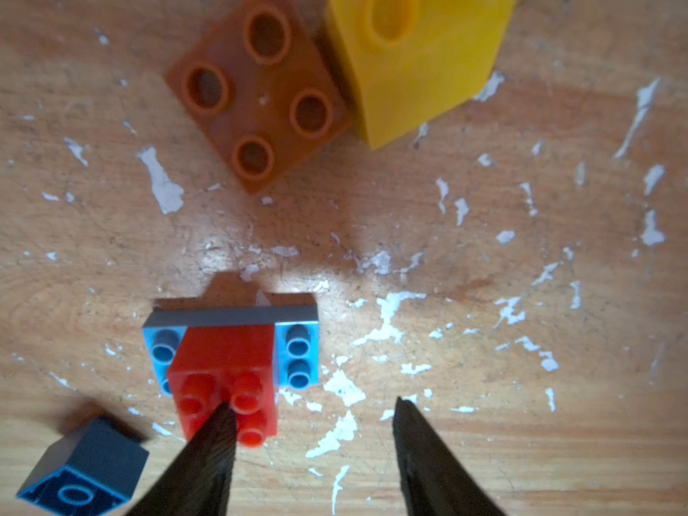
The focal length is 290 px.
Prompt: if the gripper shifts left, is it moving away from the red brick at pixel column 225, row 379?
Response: No.

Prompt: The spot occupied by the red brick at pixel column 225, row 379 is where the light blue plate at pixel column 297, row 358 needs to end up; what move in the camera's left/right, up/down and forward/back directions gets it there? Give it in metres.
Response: left by 0.022, down by 0.000 and back by 0.016

